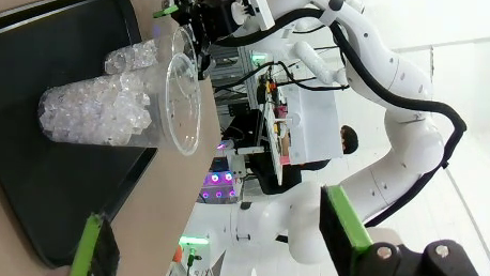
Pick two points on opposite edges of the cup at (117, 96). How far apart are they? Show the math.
Actual span ~ 15.4 cm
Edge pixels: (49, 90), (199, 105)
Span in the image = sqrt((199 - 49)**2 + (105 - 90)**2) = 151 px
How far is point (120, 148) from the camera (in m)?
0.530
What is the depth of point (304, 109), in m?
2.634
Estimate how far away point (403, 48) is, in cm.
380.6
